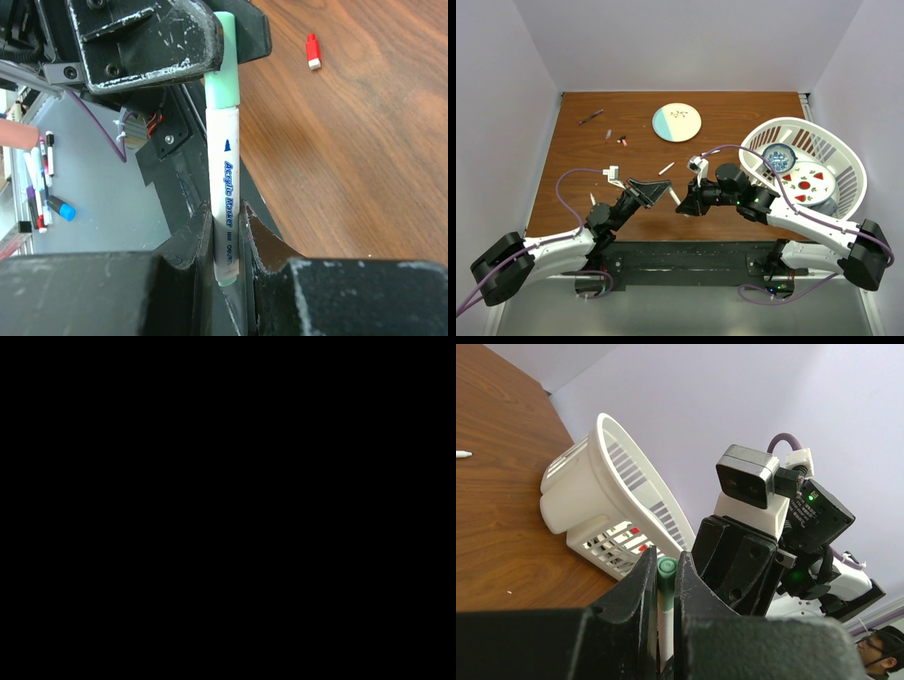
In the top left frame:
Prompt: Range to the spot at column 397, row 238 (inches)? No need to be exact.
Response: 10

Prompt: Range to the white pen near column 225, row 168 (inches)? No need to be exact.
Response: 4

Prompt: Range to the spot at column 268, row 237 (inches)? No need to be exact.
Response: 4

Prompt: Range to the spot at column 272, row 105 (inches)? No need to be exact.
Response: 13

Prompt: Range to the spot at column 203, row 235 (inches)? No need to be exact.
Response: 4

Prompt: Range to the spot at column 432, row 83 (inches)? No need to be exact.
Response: 10

